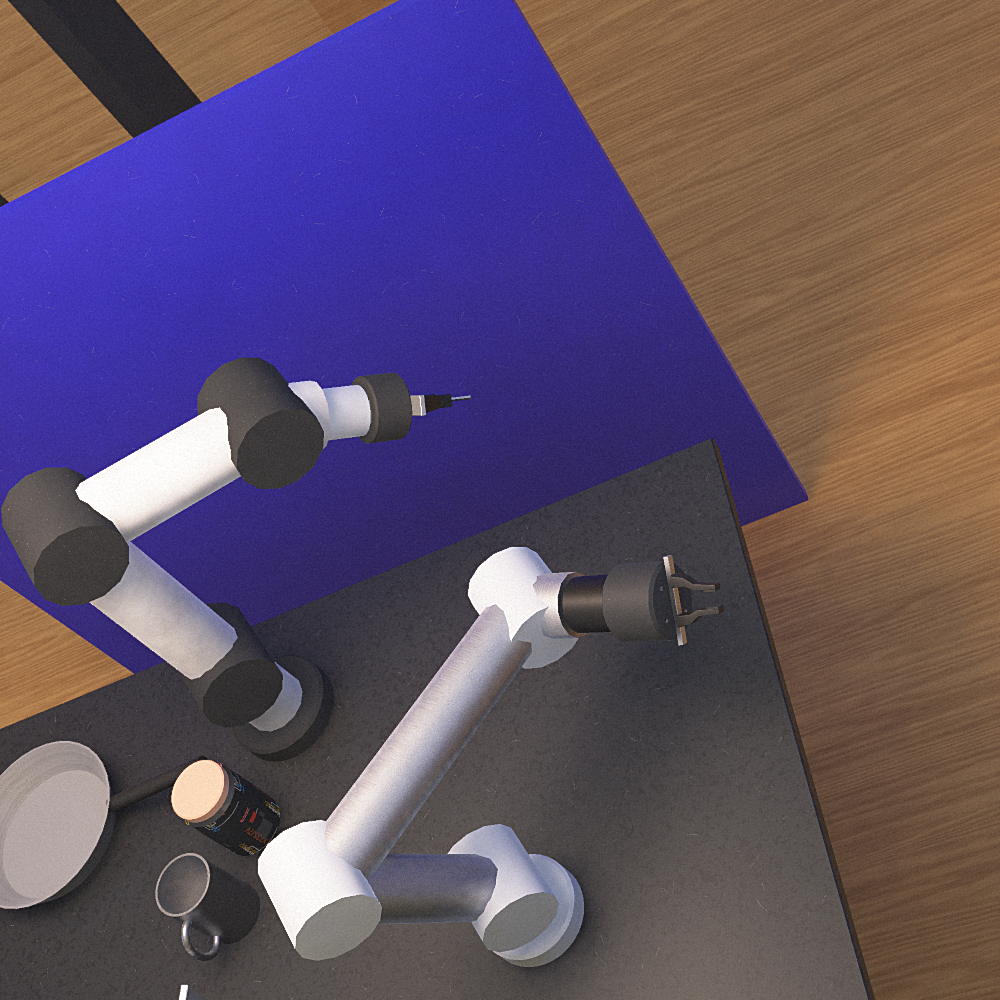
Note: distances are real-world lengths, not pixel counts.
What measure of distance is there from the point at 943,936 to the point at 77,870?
3.948ft

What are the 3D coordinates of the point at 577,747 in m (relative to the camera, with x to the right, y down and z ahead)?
(0.093, 0.297, 1.961)

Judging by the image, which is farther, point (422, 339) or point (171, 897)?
point (422, 339)

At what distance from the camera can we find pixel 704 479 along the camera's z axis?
208.0 cm

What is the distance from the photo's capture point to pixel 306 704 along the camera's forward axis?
213.8 cm

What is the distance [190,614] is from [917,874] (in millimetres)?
1127

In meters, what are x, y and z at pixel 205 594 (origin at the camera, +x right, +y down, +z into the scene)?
(-0.495, 0.159, 2.745)

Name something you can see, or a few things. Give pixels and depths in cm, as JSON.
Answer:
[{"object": "pan", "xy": [60, 819], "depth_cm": 227.2}, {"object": "jar", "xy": [225, 807], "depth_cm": 201.0}]

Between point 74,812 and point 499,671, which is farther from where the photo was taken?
point 74,812

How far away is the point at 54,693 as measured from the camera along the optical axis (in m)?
3.347

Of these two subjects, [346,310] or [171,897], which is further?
[346,310]

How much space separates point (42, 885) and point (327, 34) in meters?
2.554

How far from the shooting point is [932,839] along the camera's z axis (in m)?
2.374

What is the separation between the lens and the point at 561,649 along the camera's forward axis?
1810mm

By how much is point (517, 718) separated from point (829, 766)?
27.42 inches

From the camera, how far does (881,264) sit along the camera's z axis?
295.5cm

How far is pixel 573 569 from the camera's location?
2.100 m

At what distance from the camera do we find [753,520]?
2.792 m
